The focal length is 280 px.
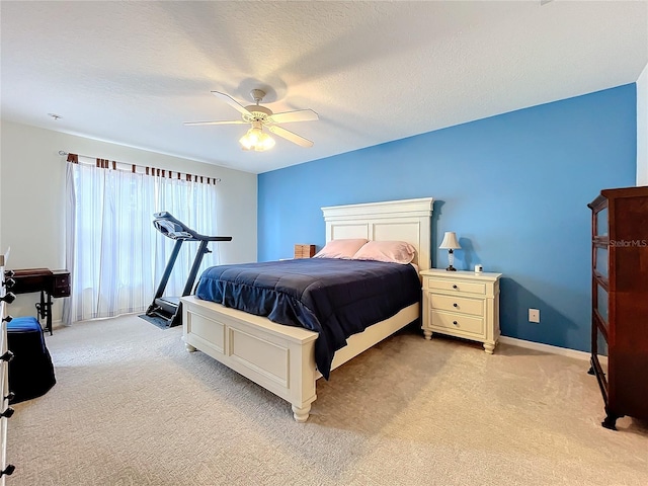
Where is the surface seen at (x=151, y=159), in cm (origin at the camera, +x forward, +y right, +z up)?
(418, -261, 126)

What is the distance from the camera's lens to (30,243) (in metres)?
3.27

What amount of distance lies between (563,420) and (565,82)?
102 inches

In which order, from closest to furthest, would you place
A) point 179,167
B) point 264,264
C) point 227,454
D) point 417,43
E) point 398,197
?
point 227,454 → point 417,43 → point 264,264 → point 398,197 → point 179,167

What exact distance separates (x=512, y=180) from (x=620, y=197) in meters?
1.44

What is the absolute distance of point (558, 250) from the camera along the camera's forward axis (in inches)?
105

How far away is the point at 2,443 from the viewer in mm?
1016

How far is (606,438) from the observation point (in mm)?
1524

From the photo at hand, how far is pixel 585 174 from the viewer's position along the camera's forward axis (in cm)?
255

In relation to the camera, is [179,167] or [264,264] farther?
[179,167]

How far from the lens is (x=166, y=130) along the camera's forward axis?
3.36 m

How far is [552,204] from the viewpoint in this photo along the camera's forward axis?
2.70 metres

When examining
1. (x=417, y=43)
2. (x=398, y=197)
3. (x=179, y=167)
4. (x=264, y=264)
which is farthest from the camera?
(x=179, y=167)

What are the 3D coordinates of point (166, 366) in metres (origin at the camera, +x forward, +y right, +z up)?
(2.40, -1.37, -1.07)

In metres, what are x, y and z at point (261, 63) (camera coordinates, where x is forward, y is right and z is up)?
(2.04, -0.46, 1.33)

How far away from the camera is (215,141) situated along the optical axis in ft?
12.2

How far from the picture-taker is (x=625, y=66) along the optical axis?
6.93 ft

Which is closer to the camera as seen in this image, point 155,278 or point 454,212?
point 454,212

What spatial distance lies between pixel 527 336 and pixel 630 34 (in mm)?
2529

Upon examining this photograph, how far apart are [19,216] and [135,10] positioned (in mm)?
3073

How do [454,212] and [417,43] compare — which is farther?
[454,212]

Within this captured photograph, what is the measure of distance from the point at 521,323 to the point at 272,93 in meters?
3.33

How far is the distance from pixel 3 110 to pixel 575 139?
566 centimetres
